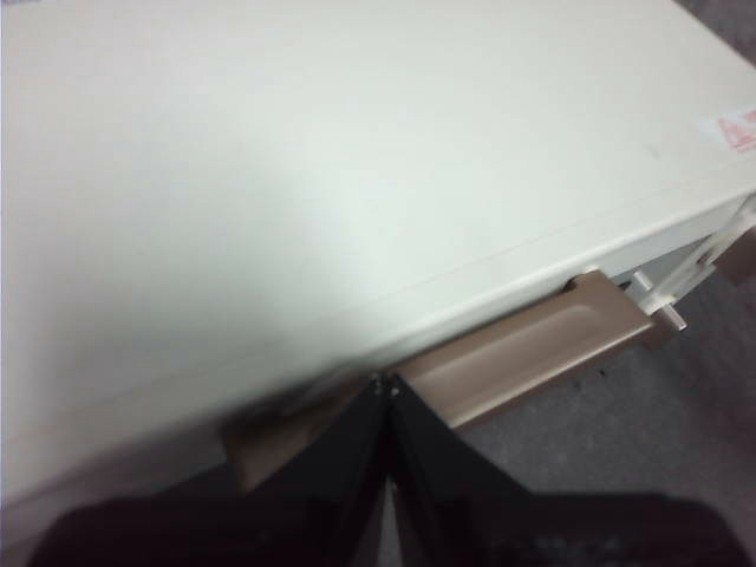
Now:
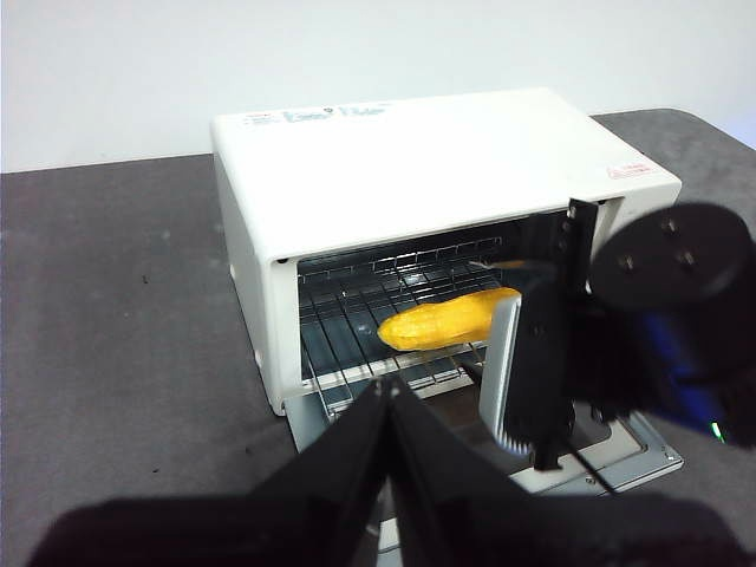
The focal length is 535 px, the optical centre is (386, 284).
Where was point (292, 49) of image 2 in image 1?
out of view
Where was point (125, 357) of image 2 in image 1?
out of view
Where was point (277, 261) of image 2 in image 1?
out of view
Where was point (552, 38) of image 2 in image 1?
out of view
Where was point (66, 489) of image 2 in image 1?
out of view
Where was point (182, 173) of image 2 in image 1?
out of view
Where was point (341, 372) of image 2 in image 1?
hidden
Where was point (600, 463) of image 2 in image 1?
out of view
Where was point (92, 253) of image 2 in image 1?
out of view
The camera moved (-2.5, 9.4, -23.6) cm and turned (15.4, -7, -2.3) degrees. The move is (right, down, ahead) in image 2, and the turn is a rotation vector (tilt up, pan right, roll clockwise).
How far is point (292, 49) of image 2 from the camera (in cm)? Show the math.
Match in image 1: out of view, so can't triangulate
Depth ~ 74.5 cm
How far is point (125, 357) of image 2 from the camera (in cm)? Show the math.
Match in image 1: out of view, so can't triangulate
Depth ~ 51.7 cm
